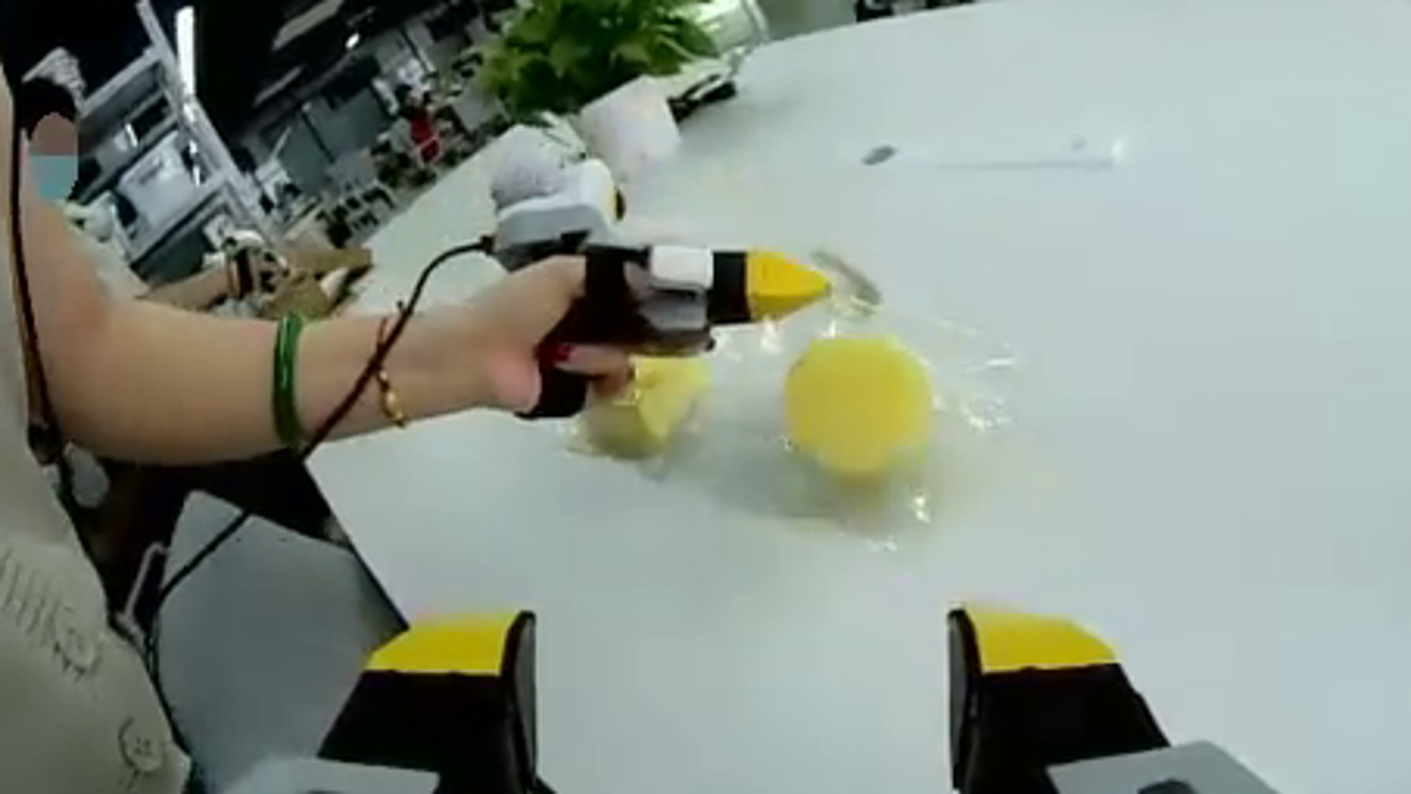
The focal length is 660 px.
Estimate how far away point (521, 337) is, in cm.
33.3
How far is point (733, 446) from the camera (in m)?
0.413
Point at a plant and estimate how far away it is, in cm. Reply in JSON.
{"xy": [615, 26], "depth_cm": 84.1}
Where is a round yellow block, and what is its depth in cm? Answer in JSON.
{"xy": [855, 393], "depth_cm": 31.0}
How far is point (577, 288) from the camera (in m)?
0.336
